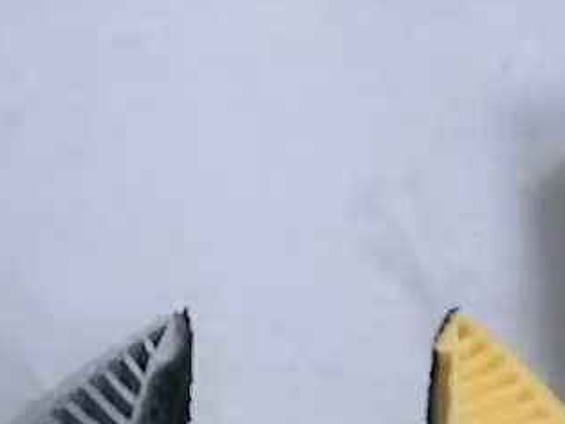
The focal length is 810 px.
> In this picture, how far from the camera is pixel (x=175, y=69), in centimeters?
Depth: 38.1 cm.
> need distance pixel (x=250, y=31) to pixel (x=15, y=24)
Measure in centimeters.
About 13.0 cm apart.
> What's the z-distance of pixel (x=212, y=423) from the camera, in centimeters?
Its depth is about 29.1 cm.
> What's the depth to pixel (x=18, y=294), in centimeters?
33.5 cm, roughly.
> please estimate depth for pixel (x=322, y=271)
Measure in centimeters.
Looks like 31.2 cm.
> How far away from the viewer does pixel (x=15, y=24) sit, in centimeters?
Estimated at 41.9 cm.
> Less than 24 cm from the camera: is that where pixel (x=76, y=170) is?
No.
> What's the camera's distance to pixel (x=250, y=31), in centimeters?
Maybe 38.3 cm.
